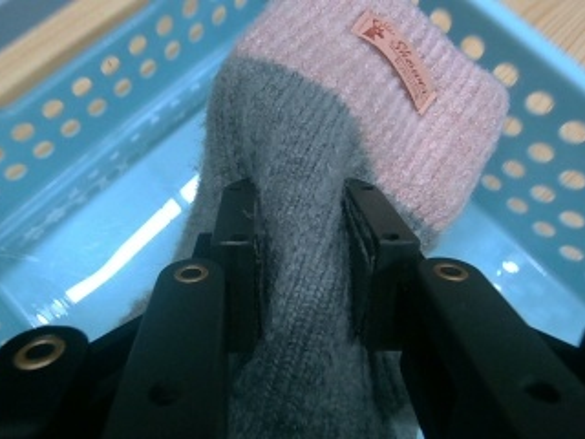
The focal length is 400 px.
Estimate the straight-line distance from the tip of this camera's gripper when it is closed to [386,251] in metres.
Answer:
0.036

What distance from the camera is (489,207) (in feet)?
0.643

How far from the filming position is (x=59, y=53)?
204 mm

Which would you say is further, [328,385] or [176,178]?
[176,178]

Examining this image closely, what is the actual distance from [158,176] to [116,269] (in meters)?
0.049

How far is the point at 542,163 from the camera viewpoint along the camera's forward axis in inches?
6.17

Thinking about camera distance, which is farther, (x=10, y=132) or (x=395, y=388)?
(x=10, y=132)

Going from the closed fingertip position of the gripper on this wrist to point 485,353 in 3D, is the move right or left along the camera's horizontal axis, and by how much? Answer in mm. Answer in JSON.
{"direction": "right", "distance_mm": 23}

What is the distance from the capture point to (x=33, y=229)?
0.180 m

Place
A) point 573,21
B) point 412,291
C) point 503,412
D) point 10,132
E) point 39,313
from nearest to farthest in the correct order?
point 503,412
point 412,291
point 10,132
point 39,313
point 573,21

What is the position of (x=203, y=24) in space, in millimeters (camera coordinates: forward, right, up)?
(181, -41, 90)

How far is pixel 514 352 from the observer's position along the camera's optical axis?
57 millimetres

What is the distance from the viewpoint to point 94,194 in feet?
0.612

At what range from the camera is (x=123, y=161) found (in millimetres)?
191

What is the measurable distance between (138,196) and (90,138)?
0.035 m

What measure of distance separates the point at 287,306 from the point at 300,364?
1.3 centimetres

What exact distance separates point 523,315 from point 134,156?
0.202m

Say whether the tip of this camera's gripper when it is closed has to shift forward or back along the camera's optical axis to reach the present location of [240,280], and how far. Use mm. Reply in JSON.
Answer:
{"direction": "back", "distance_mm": 33}

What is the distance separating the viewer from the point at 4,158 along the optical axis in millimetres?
154

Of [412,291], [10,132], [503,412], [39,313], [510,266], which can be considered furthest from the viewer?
[510,266]

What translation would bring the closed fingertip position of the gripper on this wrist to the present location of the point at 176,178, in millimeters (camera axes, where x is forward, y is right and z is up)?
(80, -61, 22)

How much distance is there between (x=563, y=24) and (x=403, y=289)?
0.242 m

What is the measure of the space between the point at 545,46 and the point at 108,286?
0.627ft

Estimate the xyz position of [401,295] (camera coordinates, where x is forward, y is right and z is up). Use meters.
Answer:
(0.079, 0.021, -0.015)

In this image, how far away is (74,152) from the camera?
0.180 m

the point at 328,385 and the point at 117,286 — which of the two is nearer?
the point at 328,385

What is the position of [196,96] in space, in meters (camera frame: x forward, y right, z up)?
(0.200, -0.049, 0.063)
